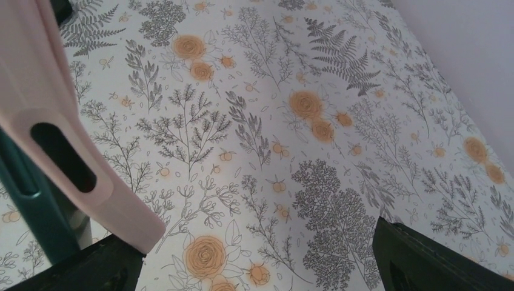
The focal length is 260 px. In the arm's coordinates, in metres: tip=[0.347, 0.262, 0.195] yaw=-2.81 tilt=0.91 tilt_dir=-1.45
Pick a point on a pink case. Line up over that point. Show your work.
Pink case: pixel (38, 99)
Where the gripper would land: (218, 259)
Offset right in the image ≈ -0.057 m
Offset up in the image ≈ 0.021 m
Image right, in the arm's axes = (cos(yaw), sin(yaw)) = (cos(-2.81), sin(-2.81)) = (-0.946, -0.326)
Image up, in the arm's axes = (-sin(yaw), cos(yaw)) = (0.326, -0.946)
Move = offset right * image right + offset up * image up = -0.057 * (-0.946, -0.326) + 0.021 * (0.326, -0.946) = (0.061, -0.001) m
Goal = tip + move = (0.347, 0.262) + (0.061, -0.001) = (0.408, 0.261) m
Length of the move = sqrt(0.061^2 + (-0.001)^2) = 0.061 m
Lined up before the move (within 0.02 m)? 0.061 >= 0.02, so no
